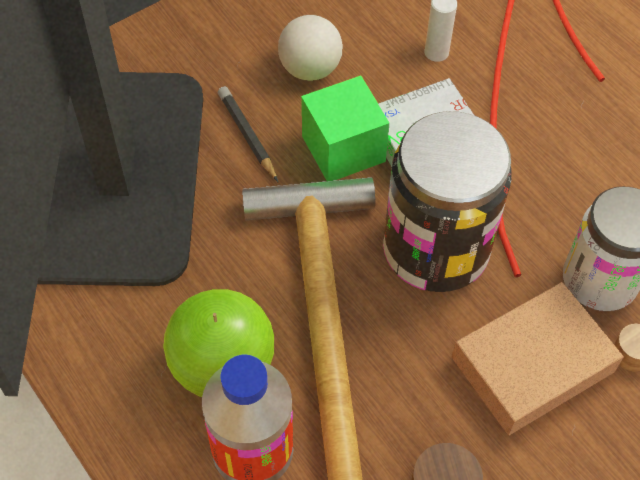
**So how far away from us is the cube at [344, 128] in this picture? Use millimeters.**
893 mm

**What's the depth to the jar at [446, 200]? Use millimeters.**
764 mm

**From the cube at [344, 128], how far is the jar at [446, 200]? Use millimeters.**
160 mm

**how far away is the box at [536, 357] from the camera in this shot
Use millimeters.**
814 mm

